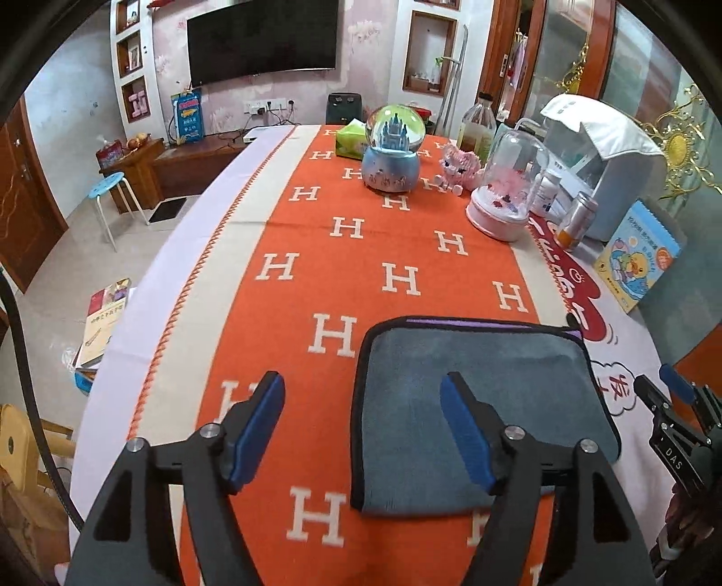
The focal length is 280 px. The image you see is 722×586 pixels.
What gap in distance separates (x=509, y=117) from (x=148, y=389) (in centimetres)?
146.8

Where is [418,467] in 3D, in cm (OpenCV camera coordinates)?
(4.5, 12.4, 18.4)

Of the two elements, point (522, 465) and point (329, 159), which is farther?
point (329, 159)

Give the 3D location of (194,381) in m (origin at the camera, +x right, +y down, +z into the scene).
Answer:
(-0.162, 0.075, 0.232)

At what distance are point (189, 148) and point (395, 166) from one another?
6.597 feet

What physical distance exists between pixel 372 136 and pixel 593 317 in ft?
1.498

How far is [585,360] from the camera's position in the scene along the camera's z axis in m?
0.256

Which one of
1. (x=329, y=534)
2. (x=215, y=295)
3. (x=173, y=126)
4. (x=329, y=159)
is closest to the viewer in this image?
(x=329, y=534)

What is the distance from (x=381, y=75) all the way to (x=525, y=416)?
204.4 centimetres

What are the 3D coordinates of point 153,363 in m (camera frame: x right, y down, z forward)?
(-0.223, 0.063, 0.236)

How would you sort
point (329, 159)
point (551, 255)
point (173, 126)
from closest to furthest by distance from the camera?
point (551, 255), point (329, 159), point (173, 126)

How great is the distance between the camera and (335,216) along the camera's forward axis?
39.8 cm

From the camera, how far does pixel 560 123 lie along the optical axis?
16.12 inches

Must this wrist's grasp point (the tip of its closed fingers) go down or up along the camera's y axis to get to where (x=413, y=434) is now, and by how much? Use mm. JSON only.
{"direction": "down", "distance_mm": 71}

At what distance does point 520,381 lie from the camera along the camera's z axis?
0.243m

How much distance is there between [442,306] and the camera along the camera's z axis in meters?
0.310

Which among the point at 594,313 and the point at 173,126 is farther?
the point at 173,126

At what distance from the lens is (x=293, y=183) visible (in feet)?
1.504

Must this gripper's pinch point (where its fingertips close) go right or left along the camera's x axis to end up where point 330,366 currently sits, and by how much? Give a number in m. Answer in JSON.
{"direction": "left", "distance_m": 0.027}

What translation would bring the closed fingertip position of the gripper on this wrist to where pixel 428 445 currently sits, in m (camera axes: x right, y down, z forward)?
(0.056, 0.079, 0.070)

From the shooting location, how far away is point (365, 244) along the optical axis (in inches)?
14.34

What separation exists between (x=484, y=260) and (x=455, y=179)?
197mm

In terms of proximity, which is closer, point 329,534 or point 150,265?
point 329,534

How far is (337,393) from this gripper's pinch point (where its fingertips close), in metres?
0.121

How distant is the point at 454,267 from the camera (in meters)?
0.350

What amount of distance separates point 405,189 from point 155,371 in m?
0.454

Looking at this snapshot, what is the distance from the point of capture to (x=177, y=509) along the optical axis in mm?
154
